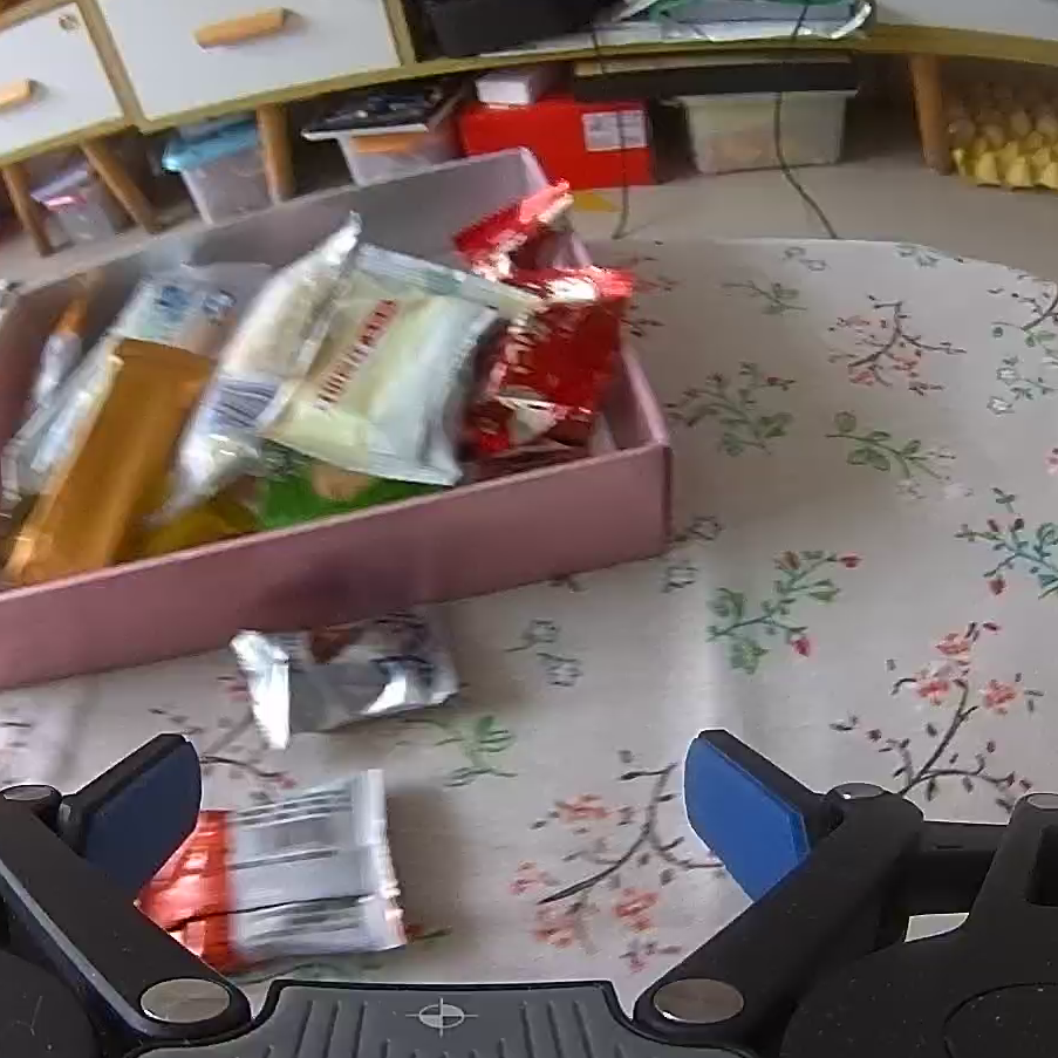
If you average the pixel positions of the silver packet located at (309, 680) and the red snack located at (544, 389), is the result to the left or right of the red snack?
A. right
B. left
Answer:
B
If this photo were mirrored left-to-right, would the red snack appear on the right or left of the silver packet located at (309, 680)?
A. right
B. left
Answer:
B
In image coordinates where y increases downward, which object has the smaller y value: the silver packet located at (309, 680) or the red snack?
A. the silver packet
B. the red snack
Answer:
B
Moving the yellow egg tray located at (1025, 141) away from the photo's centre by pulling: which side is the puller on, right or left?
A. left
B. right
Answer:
B
